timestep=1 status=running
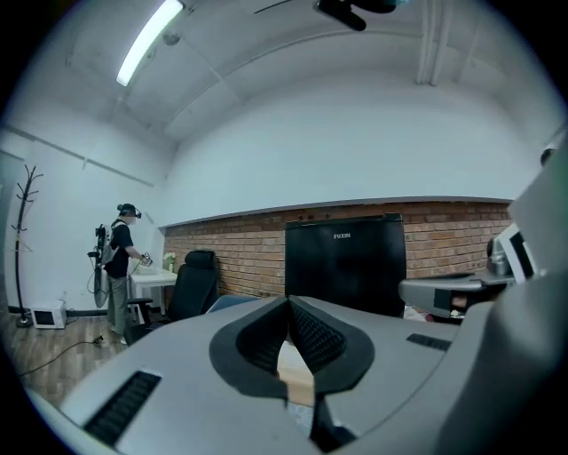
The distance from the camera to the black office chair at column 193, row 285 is 102.1 cm.
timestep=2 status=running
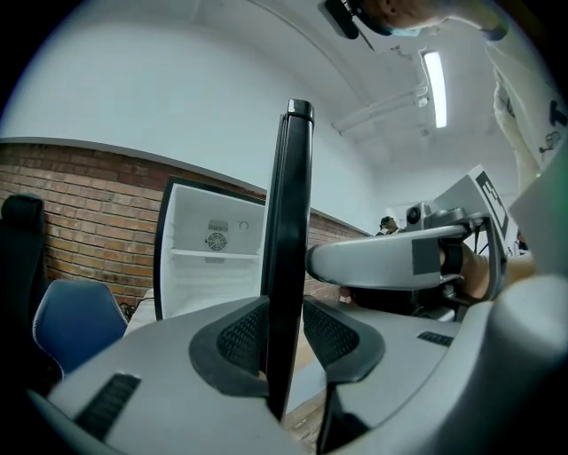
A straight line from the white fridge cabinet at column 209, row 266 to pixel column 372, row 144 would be 313.6 cm long.
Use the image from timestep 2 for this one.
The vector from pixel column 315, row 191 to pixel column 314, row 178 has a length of 13.7 cm.
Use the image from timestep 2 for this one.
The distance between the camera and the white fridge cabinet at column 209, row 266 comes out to 55.4 cm.
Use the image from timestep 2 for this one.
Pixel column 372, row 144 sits 208.7 cm from the camera.
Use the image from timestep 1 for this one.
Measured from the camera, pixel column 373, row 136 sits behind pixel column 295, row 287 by 30.6 cm.
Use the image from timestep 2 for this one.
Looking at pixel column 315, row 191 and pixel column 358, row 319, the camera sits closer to pixel column 358, row 319.
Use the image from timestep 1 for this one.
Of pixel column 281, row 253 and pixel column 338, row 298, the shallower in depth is pixel column 338, row 298.
